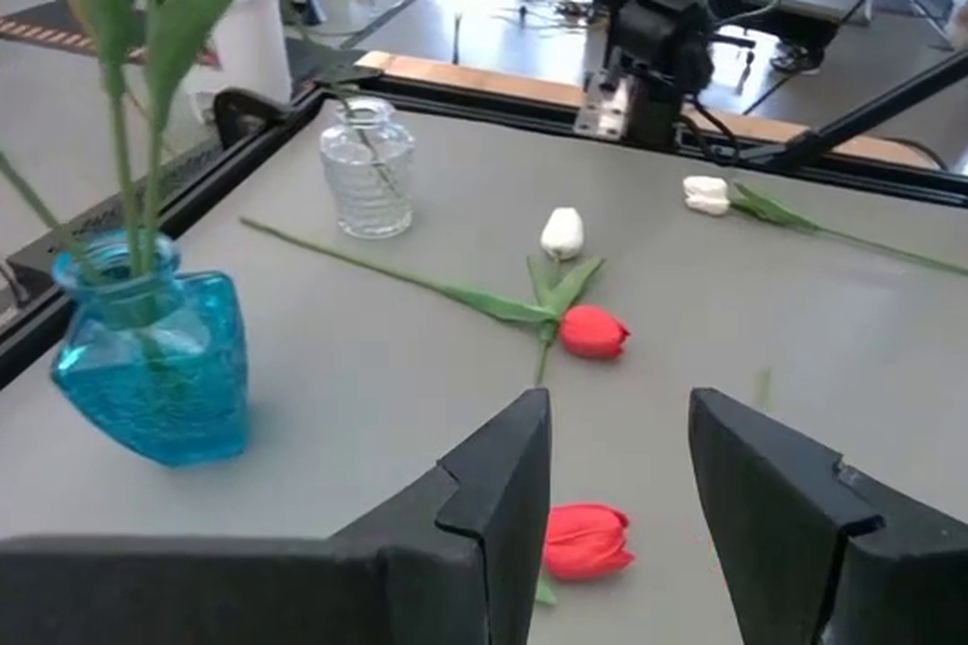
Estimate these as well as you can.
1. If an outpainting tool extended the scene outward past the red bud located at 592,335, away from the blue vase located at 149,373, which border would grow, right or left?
Right
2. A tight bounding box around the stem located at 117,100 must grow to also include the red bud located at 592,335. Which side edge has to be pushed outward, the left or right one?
Right
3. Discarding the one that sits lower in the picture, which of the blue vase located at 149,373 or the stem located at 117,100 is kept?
The stem
